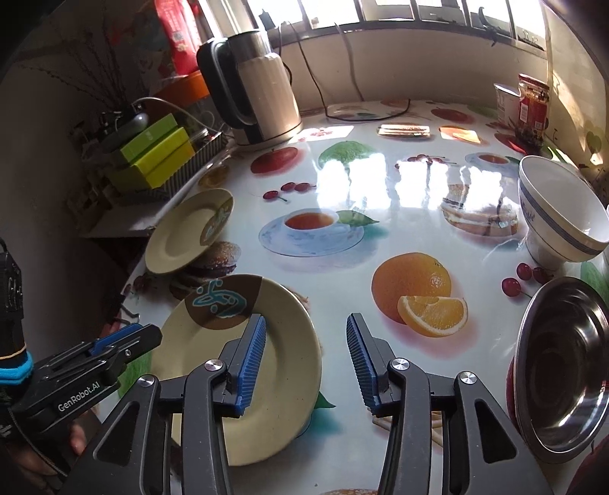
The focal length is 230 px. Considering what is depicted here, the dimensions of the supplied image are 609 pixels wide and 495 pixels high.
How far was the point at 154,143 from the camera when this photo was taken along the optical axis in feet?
1.290

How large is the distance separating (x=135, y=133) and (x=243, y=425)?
581 millimetres

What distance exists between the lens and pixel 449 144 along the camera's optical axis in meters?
0.274

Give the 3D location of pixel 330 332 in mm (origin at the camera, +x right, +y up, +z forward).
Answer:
(19, -53, 164)

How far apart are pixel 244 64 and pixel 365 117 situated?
258 mm

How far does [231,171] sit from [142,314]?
0.277 meters

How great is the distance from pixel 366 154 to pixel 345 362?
0.275 metres

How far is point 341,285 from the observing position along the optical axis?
0.185 m

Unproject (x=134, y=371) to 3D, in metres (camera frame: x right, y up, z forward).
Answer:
(-0.184, -0.122, 0.182)

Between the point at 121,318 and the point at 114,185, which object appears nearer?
the point at 121,318

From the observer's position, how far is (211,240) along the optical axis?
0.784 ft

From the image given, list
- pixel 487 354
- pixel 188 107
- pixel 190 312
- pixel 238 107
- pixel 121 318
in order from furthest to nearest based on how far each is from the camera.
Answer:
pixel 188 107
pixel 238 107
pixel 121 318
pixel 190 312
pixel 487 354

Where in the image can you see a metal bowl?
(567, 366)

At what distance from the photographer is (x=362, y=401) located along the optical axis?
127mm

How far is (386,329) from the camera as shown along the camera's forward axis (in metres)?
0.152

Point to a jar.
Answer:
[533,103]

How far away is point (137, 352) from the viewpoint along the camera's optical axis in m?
0.130

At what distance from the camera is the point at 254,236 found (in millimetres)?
252

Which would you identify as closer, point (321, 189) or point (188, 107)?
point (321, 189)
